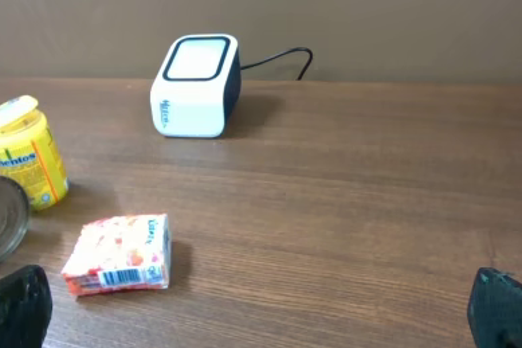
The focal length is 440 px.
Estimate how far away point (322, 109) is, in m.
0.55
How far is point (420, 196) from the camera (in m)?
0.39
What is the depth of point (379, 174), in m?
0.42
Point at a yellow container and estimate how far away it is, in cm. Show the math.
Position in the image: (15, 135)
Endpoints: (1, 105), (51, 204)
Size in pixels = √((51 − 1)² + (204 − 105)²) = 111 px
Physical size ≈ 10.3 cm
Depth = focal length × physical size / size in pixels = 440 × 10.3 / 111 = 40.8 cm
